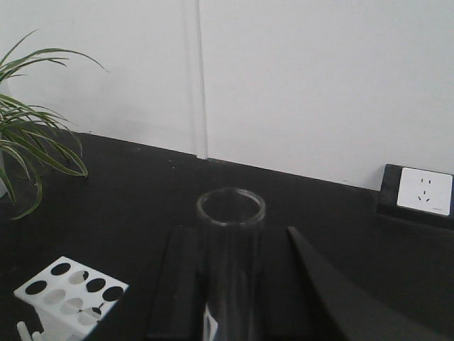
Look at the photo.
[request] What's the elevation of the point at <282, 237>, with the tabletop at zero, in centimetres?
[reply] approximately 34.3 cm
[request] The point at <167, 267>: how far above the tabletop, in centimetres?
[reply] approximately 34.7 cm
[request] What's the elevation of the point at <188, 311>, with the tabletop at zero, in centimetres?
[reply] approximately 35.2 cm
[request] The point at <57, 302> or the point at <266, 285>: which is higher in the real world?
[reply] the point at <266, 285>
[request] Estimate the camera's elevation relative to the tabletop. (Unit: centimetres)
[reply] approximately 41.7 cm
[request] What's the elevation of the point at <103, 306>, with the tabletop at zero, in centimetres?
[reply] approximately 9.9 cm
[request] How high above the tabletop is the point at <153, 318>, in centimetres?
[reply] approximately 35.4 cm
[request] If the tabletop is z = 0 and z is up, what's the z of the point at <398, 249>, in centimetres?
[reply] approximately 0.0 cm
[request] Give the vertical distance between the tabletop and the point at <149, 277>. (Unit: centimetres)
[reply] approximately 34.9 cm
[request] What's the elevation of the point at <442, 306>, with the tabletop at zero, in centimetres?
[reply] approximately 0.0 cm
